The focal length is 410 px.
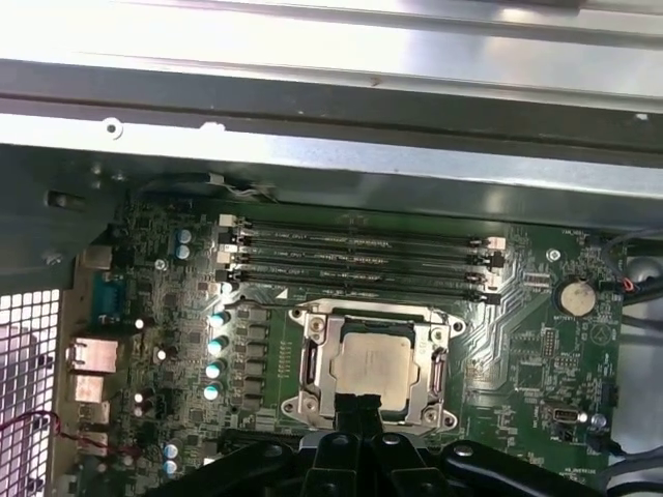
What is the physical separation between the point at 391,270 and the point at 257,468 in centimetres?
15.4

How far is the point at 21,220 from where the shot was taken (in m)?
0.14

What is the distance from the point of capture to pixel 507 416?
0.24 m

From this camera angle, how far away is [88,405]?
22.6cm

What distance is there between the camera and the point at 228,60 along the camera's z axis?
0.27 m

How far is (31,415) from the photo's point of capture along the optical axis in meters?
0.19

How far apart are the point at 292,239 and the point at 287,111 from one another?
151 millimetres

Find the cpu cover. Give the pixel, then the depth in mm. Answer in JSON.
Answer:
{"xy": [312, 362], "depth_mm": 236}

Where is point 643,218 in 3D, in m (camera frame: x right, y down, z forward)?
(0.147, -0.016, 0.190)

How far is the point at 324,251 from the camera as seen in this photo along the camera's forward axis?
239 mm

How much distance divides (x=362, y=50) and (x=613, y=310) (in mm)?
222

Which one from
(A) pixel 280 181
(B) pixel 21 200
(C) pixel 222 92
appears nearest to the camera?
(C) pixel 222 92

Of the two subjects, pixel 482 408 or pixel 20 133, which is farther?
pixel 482 408

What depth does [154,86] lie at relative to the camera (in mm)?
90

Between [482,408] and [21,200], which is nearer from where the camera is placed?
[21,200]

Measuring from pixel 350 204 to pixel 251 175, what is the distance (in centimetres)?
6.5

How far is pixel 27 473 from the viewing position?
192 mm

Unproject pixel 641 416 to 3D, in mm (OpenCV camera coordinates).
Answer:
(194, 102, 252)
